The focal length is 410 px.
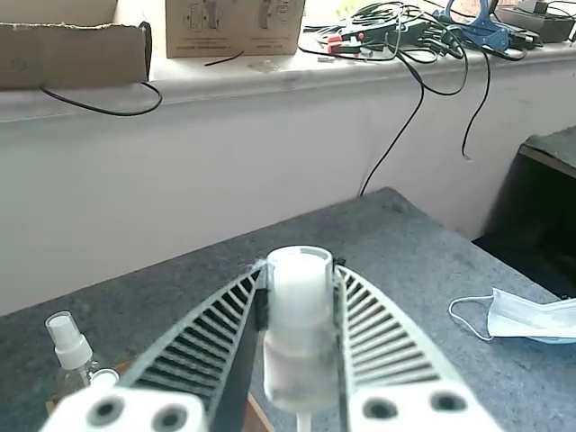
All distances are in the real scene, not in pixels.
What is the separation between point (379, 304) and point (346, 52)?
0.55 metres

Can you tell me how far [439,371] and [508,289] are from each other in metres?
0.61

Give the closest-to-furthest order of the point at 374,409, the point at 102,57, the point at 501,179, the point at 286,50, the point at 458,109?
the point at 374,409, the point at 102,57, the point at 286,50, the point at 458,109, the point at 501,179

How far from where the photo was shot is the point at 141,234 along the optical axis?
52.9cm

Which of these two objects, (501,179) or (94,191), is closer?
(94,191)

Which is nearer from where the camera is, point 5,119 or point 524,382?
point 5,119

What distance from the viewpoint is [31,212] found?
432mm

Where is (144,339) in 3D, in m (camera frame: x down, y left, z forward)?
(0.141, 0.164, 0.465)

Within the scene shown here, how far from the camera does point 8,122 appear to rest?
374 mm

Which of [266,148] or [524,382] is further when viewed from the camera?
[266,148]

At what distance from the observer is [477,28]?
722mm

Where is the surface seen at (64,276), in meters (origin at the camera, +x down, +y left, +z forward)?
(0.073, 0.271, 0.494)

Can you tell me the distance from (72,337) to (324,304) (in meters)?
0.26

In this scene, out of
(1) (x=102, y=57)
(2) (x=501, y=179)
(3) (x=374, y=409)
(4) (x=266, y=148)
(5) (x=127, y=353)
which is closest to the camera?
(3) (x=374, y=409)

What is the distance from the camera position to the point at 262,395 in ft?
1.39

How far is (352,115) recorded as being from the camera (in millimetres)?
648

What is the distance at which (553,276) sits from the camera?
3.619 feet

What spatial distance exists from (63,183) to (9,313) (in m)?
0.18

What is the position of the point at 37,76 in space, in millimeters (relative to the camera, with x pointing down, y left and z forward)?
(-114, 204, 331)

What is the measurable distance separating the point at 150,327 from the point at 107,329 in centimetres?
4.7

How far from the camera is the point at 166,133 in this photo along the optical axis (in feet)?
1.56

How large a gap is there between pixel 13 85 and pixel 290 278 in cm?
33.1

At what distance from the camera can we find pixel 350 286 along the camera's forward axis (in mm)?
119
